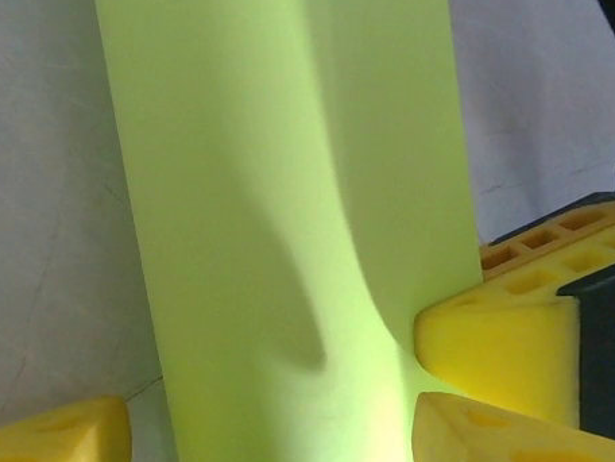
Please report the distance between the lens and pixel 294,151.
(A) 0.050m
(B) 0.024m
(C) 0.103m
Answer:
C
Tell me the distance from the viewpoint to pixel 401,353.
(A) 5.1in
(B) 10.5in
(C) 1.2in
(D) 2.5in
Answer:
A
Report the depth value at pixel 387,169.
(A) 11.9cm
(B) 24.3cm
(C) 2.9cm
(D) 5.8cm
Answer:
A
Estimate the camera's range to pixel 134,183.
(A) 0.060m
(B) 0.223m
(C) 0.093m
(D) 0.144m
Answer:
C
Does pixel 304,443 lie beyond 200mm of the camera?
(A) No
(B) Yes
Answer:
A
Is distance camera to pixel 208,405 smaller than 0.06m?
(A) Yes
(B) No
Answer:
B
